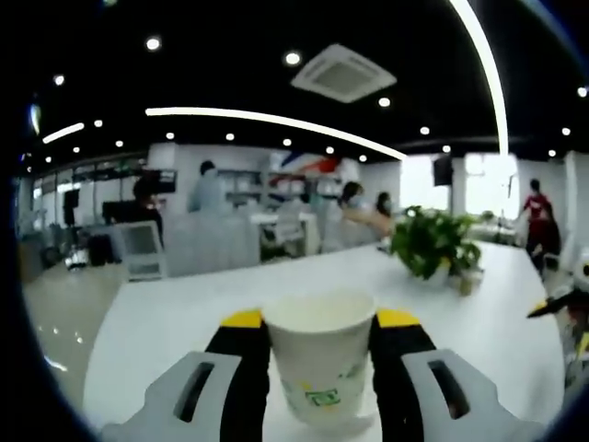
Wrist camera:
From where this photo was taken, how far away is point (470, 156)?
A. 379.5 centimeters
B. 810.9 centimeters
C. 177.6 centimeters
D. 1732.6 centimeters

A. 379.5 centimeters

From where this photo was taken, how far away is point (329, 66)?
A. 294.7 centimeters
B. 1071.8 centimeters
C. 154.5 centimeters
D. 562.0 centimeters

C. 154.5 centimeters

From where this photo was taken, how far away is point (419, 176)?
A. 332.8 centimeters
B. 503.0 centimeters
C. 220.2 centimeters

B. 503.0 centimeters

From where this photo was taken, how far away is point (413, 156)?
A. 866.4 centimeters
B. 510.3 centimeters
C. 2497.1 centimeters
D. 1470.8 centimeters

B. 510.3 centimeters

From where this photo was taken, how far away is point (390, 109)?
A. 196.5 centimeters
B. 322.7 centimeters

B. 322.7 centimeters

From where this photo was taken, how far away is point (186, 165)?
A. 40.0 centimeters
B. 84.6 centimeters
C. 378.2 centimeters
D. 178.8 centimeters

C. 378.2 centimeters

